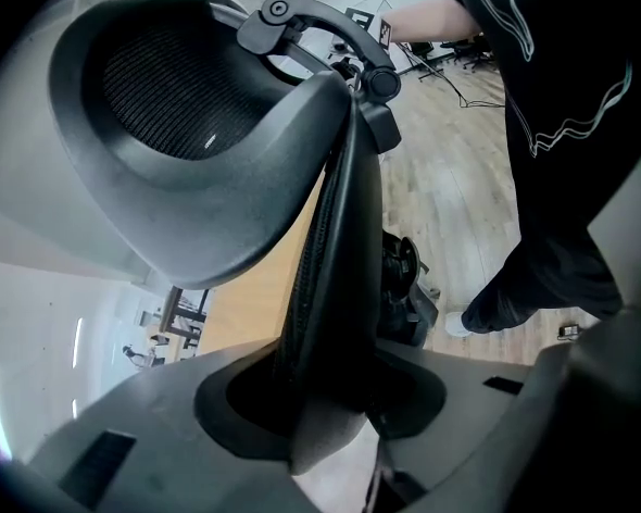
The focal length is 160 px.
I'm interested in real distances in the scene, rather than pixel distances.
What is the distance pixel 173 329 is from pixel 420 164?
242.0 centimetres

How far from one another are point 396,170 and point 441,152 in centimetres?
46.9

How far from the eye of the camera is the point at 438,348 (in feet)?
2.37

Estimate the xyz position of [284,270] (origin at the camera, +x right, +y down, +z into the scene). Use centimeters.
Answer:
(-12.3, 4.6, 54.4)

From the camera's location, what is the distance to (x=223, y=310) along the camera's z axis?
0.77 meters

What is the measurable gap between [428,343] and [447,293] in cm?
30.4

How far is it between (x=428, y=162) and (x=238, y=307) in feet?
5.96

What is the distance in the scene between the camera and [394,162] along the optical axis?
151.3 cm

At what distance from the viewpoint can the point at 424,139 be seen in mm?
1358

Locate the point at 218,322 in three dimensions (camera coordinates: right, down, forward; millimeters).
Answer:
(-543, 355, 761)

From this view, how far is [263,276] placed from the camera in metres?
0.62

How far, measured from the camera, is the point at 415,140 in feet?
4.73

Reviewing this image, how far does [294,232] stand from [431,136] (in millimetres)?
1860

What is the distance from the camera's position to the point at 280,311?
472 millimetres

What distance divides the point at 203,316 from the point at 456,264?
1.76 m

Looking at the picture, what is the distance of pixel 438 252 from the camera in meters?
0.93

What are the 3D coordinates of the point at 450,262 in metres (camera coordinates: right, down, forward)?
(0.790, 0.036, 0.856)

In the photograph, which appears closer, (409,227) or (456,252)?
(456,252)

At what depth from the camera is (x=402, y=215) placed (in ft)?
4.00
